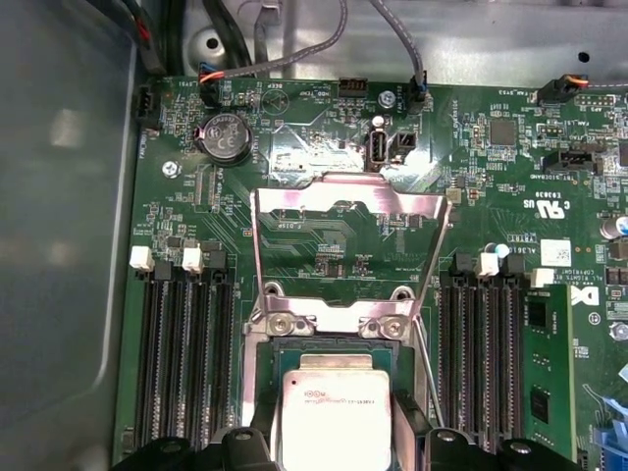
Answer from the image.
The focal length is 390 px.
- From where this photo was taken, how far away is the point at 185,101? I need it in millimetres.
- 174 mm.
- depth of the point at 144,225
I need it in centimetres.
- 16.8 cm.
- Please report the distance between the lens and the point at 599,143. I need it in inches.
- 6.7 in.
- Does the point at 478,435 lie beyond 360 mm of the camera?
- No.
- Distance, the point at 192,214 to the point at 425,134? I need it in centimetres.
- 10.8 cm.
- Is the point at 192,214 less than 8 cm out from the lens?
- No.
